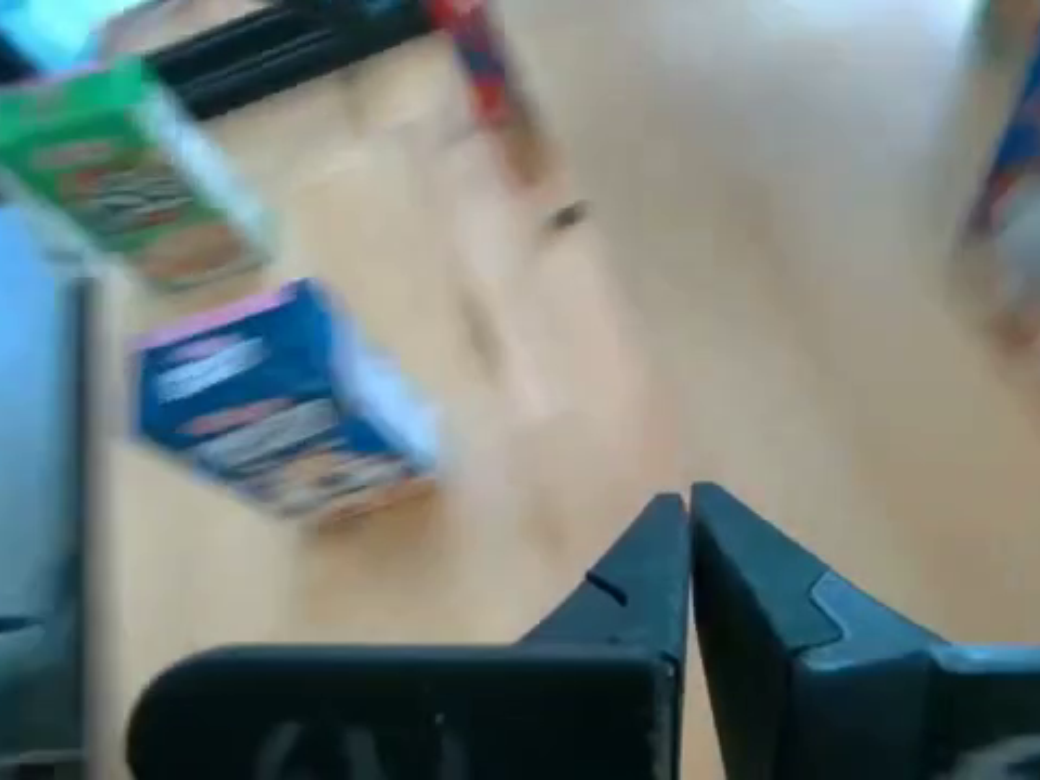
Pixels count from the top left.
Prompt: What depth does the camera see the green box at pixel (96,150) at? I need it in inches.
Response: About 13.6 inches from the camera.

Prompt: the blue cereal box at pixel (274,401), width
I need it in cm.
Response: It measures about 9.4 centimetres.

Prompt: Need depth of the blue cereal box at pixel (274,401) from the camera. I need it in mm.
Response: Somewhere near 251 millimetres.

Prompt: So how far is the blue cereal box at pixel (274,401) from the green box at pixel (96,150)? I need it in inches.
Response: About 8.1 inches, straight-line.

